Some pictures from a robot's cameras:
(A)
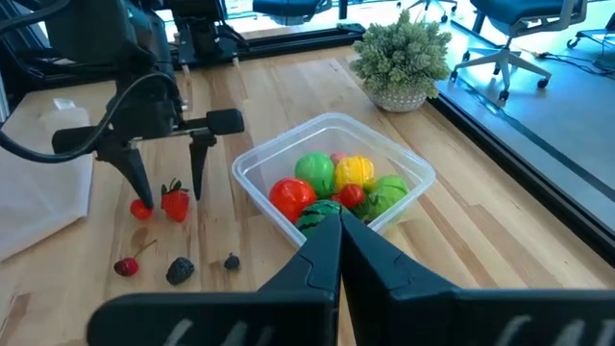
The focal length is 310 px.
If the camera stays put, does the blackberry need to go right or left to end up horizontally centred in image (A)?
Right
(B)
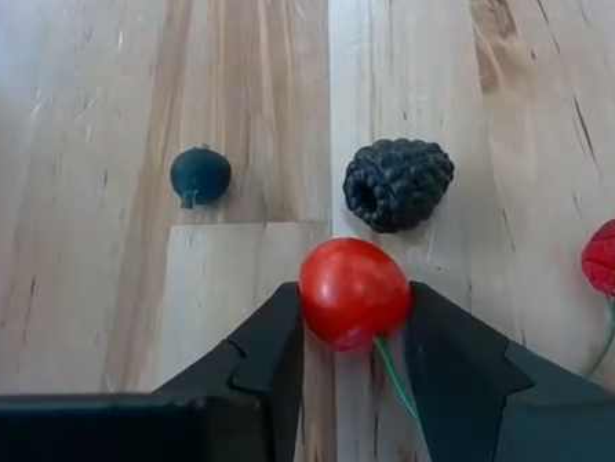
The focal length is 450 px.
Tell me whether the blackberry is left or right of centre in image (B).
Right
